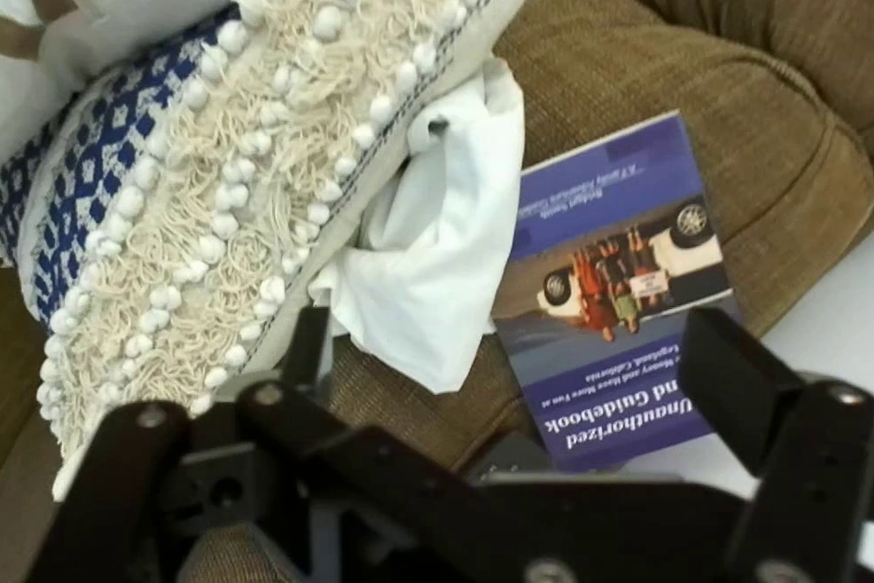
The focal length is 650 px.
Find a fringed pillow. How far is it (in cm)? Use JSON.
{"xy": [224, 198], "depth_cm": 36.8}
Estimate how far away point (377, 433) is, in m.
0.097
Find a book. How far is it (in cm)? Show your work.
Position in the image: (614, 264)
Opposite edges: (501, 338), (723, 261)
Apparent size = √((723 - 501)² + (338 - 261)²) = 235 px
Real size ≈ 15.1 cm
Distance = focal length × real size / apparent size = 650 × 15.1 / 235 = 41.8 cm
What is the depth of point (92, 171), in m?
0.425
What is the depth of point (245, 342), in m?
0.400
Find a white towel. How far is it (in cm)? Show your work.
Position in the image: (406, 287)
Opposite edges: (374, 355), (522, 104)
Apparent size = √((522 - 374)² + (355 - 104)²) = 291 px
Real size ≈ 17.8 cm
Distance = focal length × real size / apparent size = 650 × 17.8 / 291 = 39.8 cm
